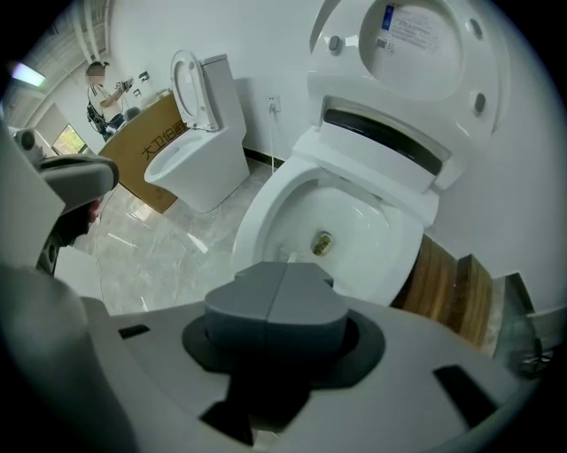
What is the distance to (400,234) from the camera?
0.238 m

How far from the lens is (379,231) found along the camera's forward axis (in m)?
0.333

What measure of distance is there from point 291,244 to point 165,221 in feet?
3.238

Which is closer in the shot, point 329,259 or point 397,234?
point 397,234

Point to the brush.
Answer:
[291,258]

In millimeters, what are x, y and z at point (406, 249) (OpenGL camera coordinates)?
(256, -51, -217)

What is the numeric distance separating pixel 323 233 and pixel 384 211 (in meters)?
0.235

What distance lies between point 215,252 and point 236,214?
24.6cm

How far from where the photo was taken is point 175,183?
1.681ft

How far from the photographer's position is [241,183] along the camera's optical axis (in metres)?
0.864

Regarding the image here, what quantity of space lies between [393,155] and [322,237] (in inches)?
14.32

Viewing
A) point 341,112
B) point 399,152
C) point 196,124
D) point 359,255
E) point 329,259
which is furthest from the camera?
point 196,124

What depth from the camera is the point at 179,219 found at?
31.18 inches

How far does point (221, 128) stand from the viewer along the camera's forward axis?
517 millimetres

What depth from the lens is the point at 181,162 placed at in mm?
456

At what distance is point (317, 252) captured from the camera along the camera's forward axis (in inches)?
19.24

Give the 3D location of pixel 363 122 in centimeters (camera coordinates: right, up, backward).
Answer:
(17.8, 22.6, -22.5)

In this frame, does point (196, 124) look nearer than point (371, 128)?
No
